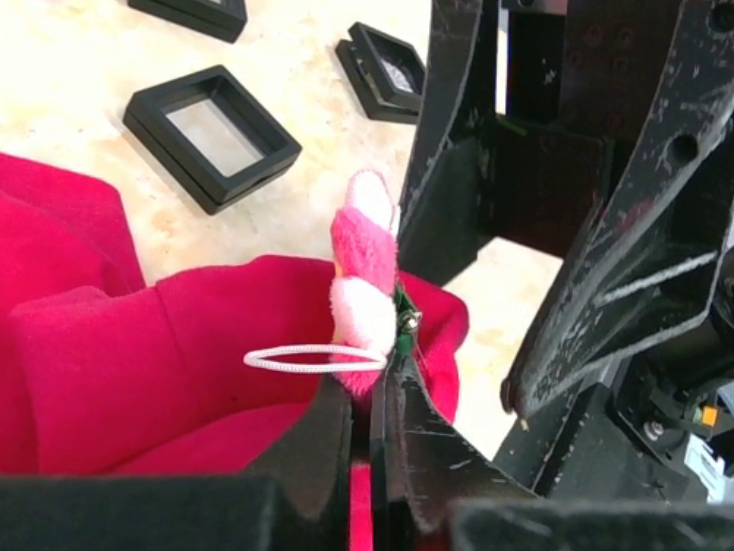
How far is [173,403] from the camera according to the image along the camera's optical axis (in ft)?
0.550

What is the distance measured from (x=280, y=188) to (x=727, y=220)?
248 mm

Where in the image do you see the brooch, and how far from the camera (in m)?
(365, 282), 0.122 m

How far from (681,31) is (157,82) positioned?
28.4 cm

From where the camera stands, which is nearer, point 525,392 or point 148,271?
point 525,392

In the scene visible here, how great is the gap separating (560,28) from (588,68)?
19 mm

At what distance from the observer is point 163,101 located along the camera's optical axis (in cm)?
33.6

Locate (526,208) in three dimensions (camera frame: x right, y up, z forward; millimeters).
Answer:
(59, 25, 234)

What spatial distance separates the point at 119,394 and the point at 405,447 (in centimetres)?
10.0

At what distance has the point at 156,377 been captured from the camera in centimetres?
16.8

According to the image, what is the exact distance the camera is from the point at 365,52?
460 mm

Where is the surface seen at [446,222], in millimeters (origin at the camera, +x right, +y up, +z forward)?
(28, 18, 221)

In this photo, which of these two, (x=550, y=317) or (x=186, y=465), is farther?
(x=550, y=317)

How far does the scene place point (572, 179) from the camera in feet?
0.705

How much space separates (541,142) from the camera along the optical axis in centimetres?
21.6

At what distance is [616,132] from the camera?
0.649ft

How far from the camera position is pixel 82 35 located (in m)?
0.345
